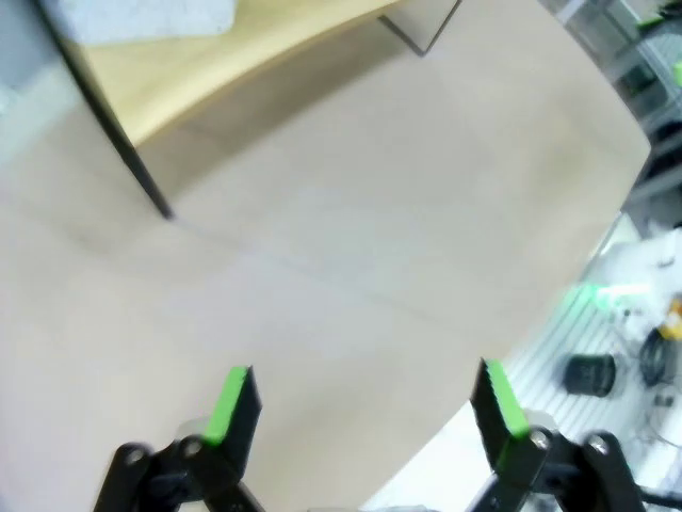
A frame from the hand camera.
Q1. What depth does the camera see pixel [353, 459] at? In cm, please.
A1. roughly 40 centimeters

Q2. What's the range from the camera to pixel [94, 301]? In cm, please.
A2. roughly 35 centimeters

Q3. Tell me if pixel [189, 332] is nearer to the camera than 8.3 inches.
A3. no

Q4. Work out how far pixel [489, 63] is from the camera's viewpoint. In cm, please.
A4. roughly 52 centimeters

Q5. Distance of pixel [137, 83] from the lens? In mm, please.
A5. roughly 226 millimeters

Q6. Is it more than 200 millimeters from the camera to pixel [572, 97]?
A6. yes

